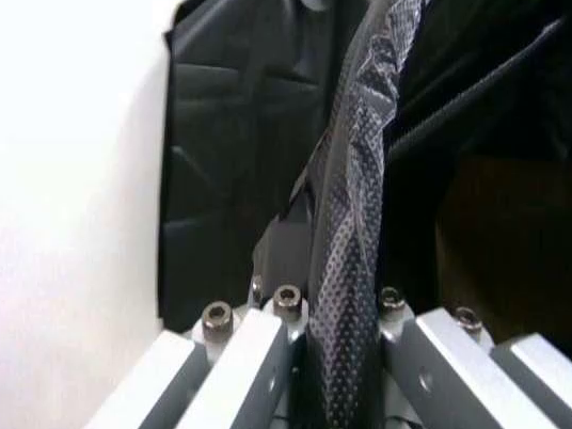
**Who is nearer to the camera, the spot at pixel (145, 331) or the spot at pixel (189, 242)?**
The spot at pixel (189, 242).

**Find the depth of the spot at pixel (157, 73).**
385mm.

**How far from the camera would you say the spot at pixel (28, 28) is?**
331mm.

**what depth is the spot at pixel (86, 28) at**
350mm.

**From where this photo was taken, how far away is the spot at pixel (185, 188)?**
382mm.

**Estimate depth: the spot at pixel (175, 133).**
363mm.

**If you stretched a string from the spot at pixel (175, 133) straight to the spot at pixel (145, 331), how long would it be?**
224mm.

